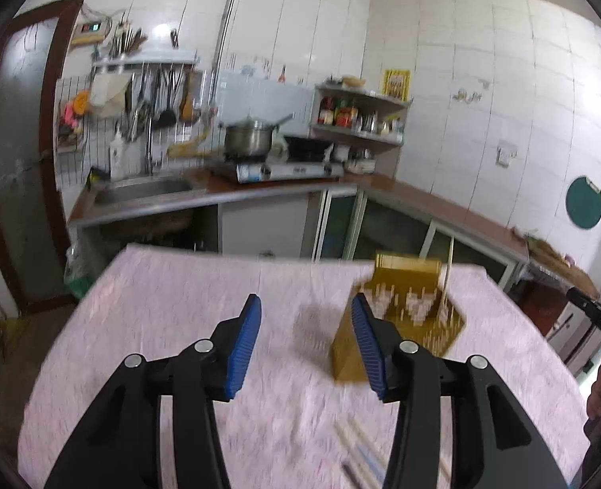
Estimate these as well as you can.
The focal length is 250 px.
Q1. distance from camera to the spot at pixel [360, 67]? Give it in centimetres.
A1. 176.0 cm.

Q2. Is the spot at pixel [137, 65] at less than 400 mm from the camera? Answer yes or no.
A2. No.

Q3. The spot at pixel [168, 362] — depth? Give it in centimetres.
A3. 7.1 cm.

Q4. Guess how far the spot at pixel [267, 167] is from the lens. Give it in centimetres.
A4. 108.3 cm.

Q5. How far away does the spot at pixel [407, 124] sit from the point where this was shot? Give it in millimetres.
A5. 1641 mm.

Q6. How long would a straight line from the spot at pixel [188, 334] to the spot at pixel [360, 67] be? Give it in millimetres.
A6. 2359 mm.

